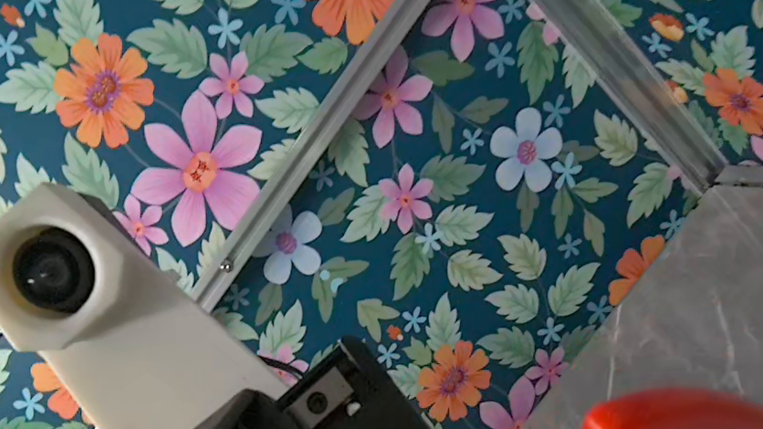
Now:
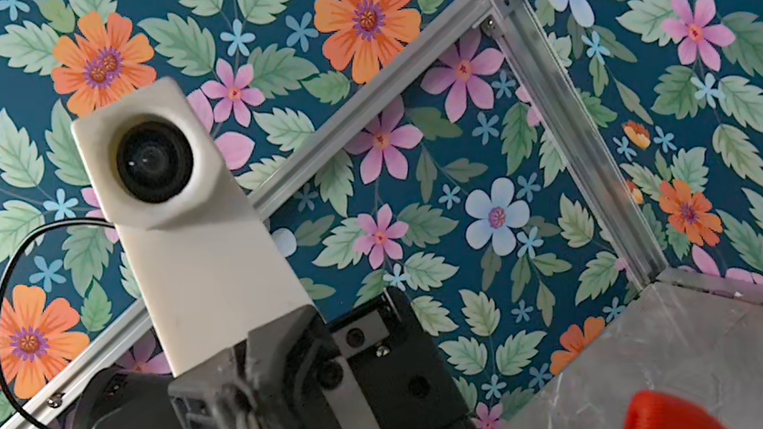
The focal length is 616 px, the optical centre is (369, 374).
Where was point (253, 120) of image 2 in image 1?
[256, 109]
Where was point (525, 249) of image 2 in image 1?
[563, 179]
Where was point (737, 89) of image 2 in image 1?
out of view
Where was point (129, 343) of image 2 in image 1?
hidden
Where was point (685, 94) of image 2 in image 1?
out of view
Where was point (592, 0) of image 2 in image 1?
out of view
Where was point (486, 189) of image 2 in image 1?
[510, 124]
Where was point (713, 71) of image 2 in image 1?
out of view
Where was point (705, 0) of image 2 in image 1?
out of view
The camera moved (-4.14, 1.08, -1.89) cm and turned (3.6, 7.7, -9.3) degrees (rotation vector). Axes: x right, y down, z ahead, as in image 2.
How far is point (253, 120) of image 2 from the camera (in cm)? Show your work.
In image 1: (256, 109)
Lens distortion: small, but non-square pixels can throw off triangulation
Depth ≈ 67.8 cm
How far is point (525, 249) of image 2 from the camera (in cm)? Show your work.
In image 1: (563, 179)
Lens distortion: small, but non-square pixels can throw off triangulation
Depth ≈ 79.8 cm
